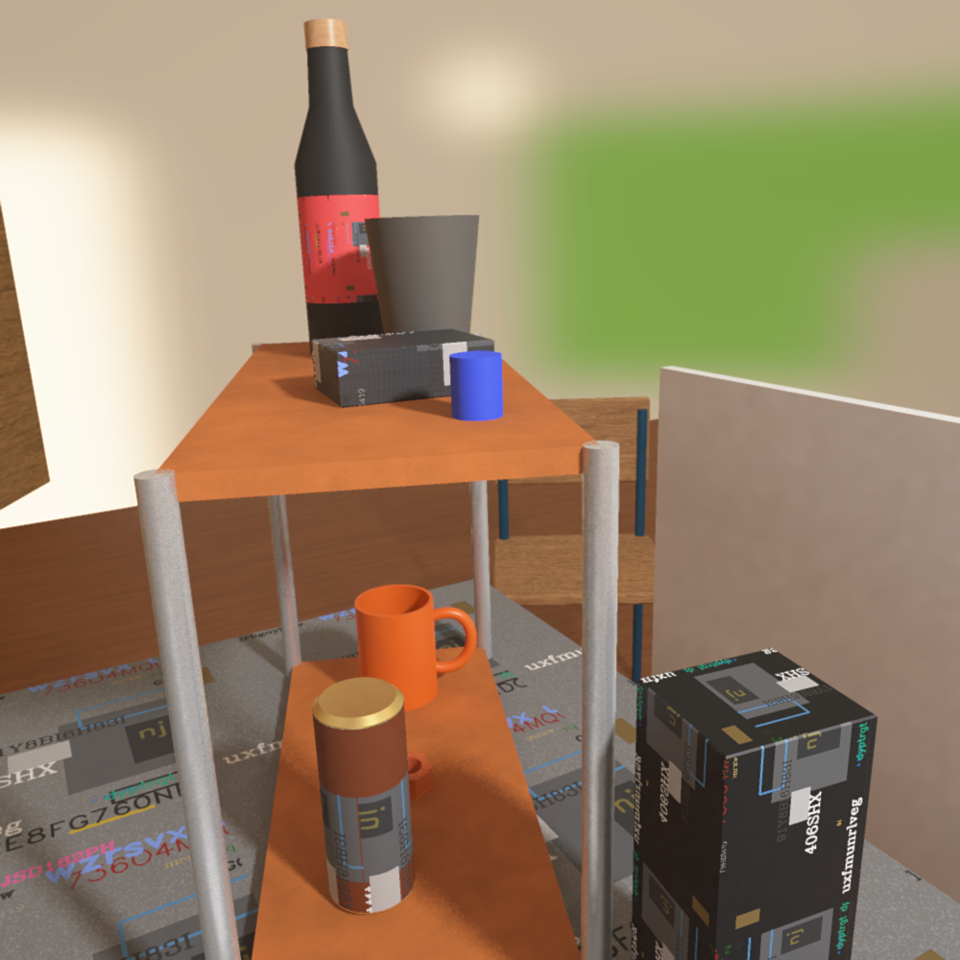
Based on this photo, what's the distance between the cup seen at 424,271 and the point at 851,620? ~63 cm
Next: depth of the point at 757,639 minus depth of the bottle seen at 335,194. ~43 cm
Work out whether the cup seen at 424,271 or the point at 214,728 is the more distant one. the point at 214,728
